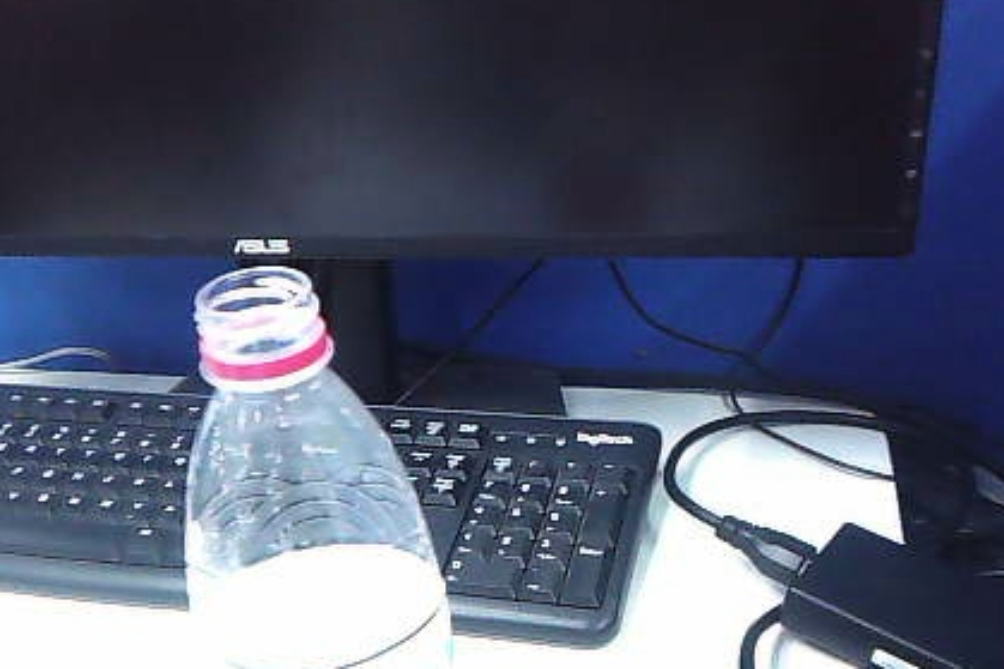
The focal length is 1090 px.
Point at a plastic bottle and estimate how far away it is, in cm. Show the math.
Position in the image: (315, 571)
Opposite edges: (193, 603), (426, 540)
Apparent size = √((426 − 193)² + (603 − 540)²) = 241 px
True size ≈ 6.6 cm
Distance = focal length × true size ÷ apparent size = 1090 × 6.6 ÷ 241 = 29.9 cm
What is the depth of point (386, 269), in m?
0.61
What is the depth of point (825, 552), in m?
0.48
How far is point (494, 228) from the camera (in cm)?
51.9
